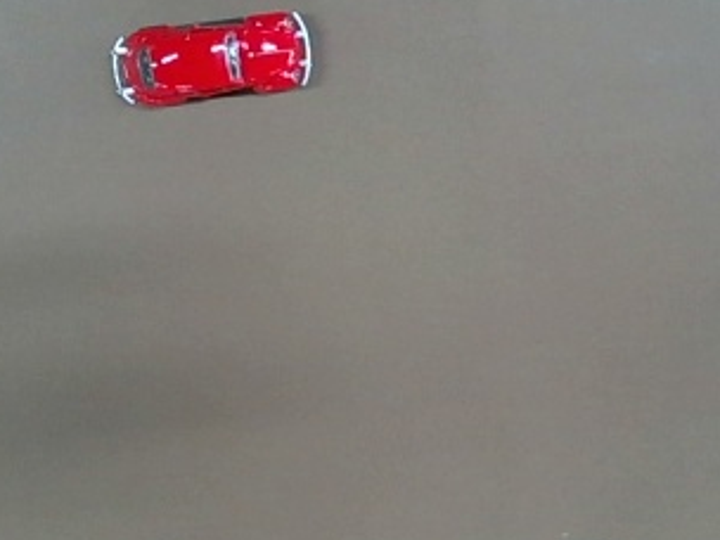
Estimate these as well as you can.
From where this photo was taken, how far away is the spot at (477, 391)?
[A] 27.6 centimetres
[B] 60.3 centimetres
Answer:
B
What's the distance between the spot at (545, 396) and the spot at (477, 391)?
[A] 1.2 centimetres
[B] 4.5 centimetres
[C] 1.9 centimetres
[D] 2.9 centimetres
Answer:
B
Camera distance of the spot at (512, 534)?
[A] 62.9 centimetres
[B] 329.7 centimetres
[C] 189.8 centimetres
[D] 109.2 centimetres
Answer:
A
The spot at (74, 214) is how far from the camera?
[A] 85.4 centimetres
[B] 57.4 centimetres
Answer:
B
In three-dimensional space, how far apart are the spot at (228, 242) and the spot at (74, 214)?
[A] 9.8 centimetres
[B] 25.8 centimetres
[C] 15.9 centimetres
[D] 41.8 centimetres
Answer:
A
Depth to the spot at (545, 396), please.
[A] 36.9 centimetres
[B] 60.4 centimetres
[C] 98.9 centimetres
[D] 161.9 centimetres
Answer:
B
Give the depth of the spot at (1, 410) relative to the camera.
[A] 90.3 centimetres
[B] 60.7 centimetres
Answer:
B
